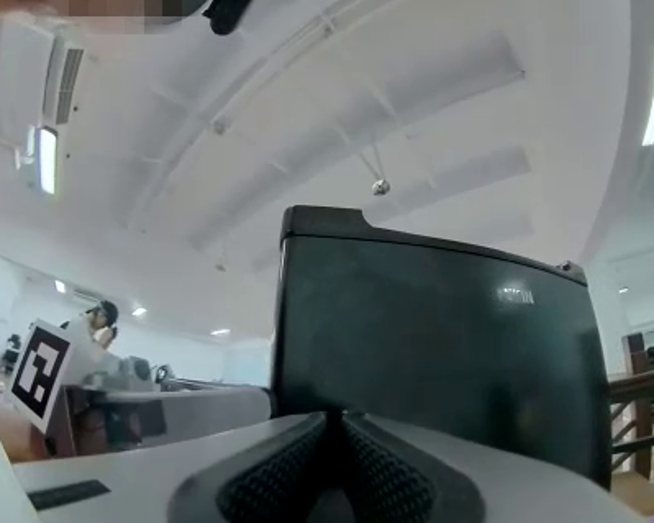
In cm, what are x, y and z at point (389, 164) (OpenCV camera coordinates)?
(84.6, -134.1, 326.9)

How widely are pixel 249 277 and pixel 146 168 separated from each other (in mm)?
3348

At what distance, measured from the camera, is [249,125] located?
103.90 inches

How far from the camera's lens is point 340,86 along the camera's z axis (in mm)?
2272

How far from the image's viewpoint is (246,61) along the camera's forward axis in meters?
1.859

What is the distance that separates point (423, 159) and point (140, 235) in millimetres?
5120

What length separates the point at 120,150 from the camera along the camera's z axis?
2584 mm

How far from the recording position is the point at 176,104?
2.211 metres

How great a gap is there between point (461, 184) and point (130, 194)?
5.067 meters

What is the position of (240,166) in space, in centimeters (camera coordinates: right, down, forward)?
(-116.7, -129.5, 318.1)

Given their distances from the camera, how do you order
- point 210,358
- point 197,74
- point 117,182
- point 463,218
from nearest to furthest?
point 197,74
point 117,182
point 463,218
point 210,358

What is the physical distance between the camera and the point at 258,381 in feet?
21.708

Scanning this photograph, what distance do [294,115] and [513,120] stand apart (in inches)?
102.44

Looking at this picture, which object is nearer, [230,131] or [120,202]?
[230,131]

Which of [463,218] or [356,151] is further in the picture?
[463,218]

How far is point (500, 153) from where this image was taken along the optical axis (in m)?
2.858

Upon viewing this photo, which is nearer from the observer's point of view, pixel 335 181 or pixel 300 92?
pixel 300 92

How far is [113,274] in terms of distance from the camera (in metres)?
4.431

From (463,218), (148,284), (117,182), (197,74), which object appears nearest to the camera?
(197,74)

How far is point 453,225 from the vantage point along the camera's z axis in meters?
4.233

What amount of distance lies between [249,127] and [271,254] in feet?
10.342

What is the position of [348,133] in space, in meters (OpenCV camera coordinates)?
(0.246, -1.526, 2.801)

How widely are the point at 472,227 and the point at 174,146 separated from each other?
4845mm
